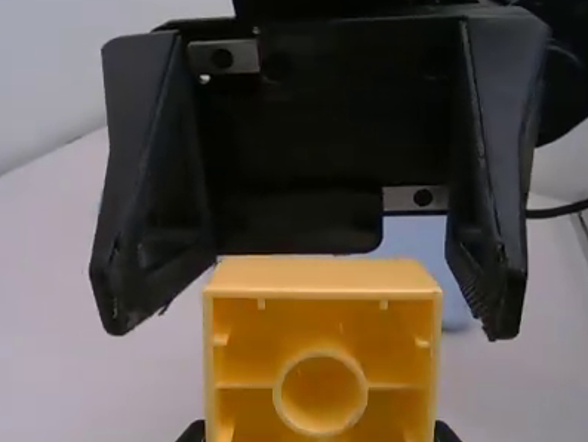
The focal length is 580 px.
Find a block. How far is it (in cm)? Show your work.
Location: (320, 346)
Endpoints: (208, 425), (431, 425)
Size in the image = 431 - 208 = 223 px
Actual size ≈ 3.1 cm
Depth = focal length * actual size / size in the image = 580 * 3.1 / 223 = 8.1 cm
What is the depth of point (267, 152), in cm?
16.7
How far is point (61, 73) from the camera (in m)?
0.706
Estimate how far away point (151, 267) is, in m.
0.119
